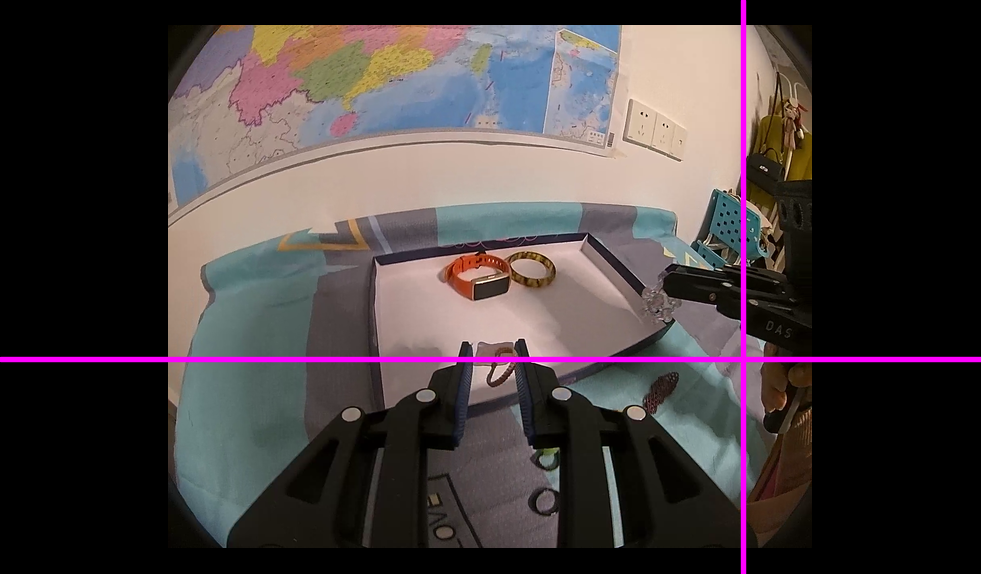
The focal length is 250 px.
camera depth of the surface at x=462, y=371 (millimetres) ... 97
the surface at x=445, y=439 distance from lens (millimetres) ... 66
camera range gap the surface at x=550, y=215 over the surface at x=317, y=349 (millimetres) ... 204
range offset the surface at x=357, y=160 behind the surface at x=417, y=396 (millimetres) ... 176
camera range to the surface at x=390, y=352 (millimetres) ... 202
